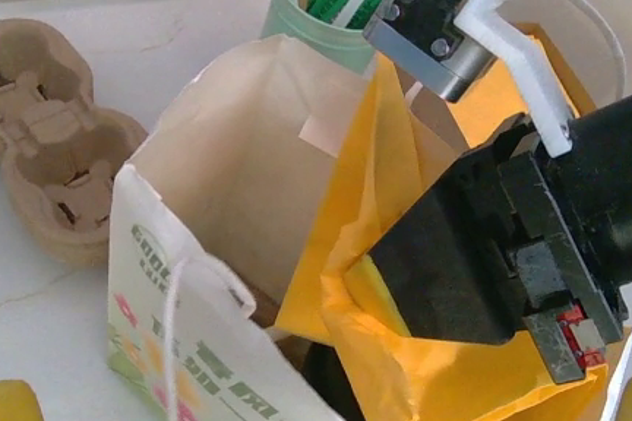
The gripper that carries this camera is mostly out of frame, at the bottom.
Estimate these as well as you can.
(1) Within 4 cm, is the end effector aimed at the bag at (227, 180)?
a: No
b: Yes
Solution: a
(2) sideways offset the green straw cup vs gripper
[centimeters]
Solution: 1.7 cm right.
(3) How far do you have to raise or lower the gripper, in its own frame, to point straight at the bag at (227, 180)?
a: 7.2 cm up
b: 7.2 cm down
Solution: b
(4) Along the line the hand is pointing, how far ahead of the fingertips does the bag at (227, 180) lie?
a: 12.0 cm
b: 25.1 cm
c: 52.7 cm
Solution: b
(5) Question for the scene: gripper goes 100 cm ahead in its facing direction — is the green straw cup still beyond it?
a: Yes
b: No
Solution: b
